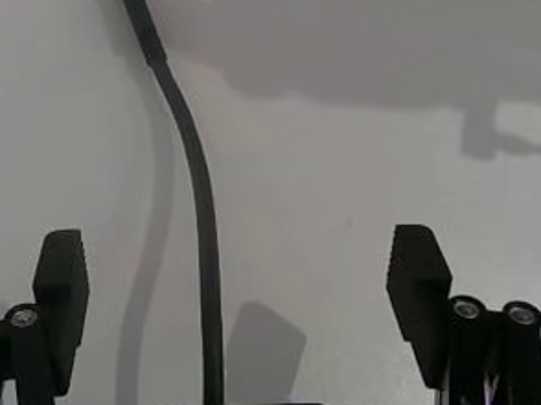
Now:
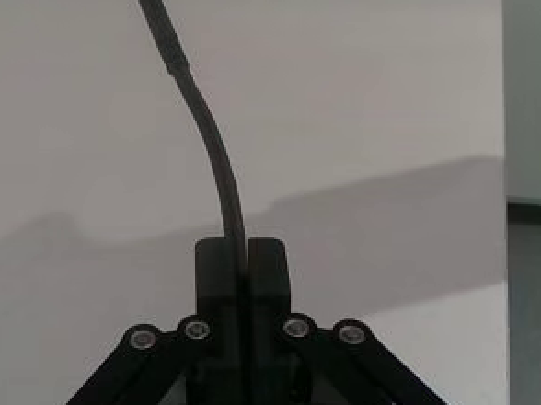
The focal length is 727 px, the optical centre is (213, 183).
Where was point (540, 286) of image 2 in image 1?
hidden
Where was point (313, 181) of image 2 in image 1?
out of view
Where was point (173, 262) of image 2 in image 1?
out of view
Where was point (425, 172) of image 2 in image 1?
out of view
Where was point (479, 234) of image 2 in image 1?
out of view
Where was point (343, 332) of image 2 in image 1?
on the gripper
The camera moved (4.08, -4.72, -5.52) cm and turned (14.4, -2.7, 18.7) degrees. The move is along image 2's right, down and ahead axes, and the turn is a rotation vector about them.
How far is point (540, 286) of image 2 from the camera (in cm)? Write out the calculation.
In image 1: hidden, so can't triangulate
Estimated depth ≈ 135.9 cm
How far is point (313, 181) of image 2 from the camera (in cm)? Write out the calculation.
In image 1: out of view, so can't triangulate
Estimated depth ≈ 35.4 cm
